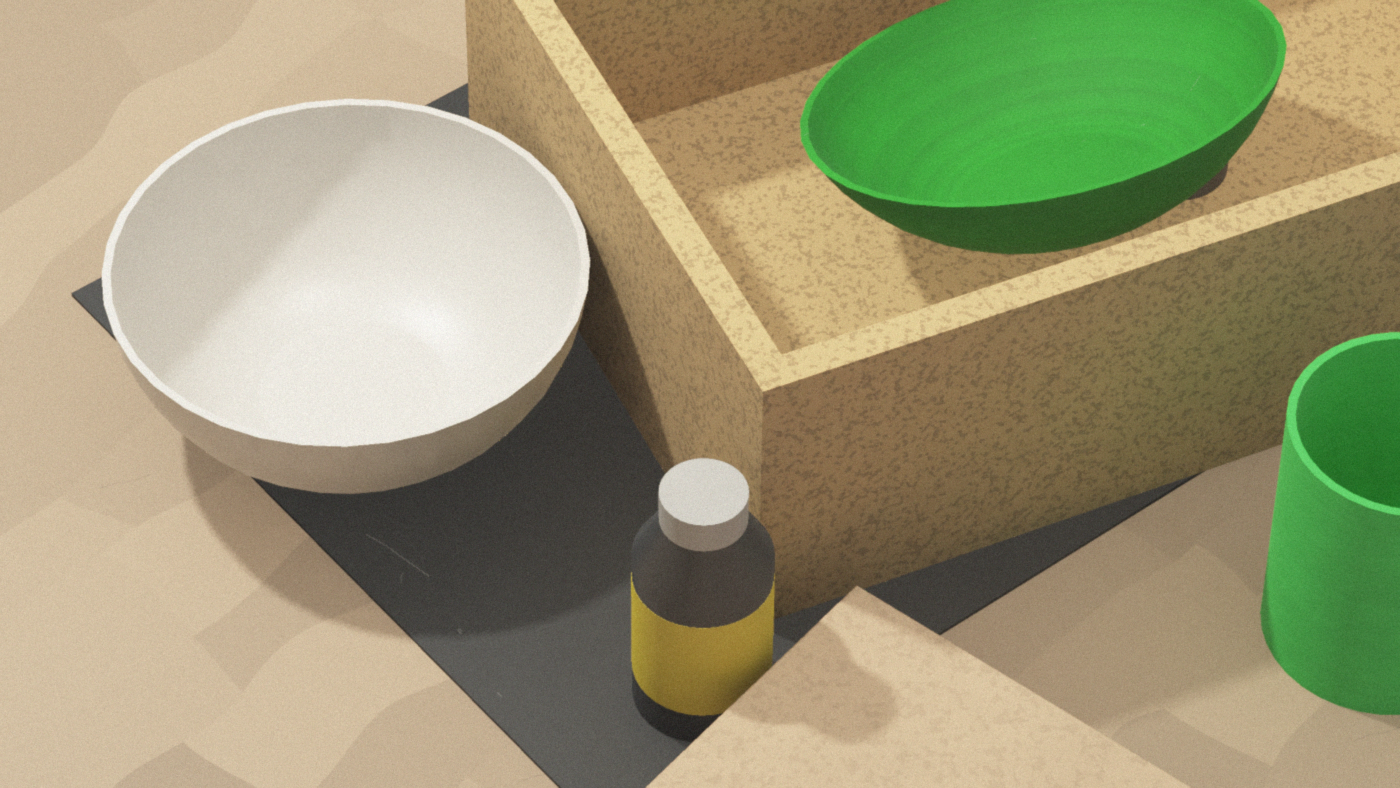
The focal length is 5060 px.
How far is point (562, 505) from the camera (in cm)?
181.6
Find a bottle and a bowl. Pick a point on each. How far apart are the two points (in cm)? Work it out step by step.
Bottle: pixel (700, 600), depth ≈ 168.9 cm
Bowl: pixel (347, 292), depth ≈ 187.8 cm
Offset across the image ≈ 16.9 cm
Depth offset = 187.8 - 168.9 = 18.9 cm
Total distance = √(offset across the image² + depth offset²) = √(16.9² + 18.9²) = 25.4 cm
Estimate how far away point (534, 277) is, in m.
1.848
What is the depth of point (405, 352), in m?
1.862
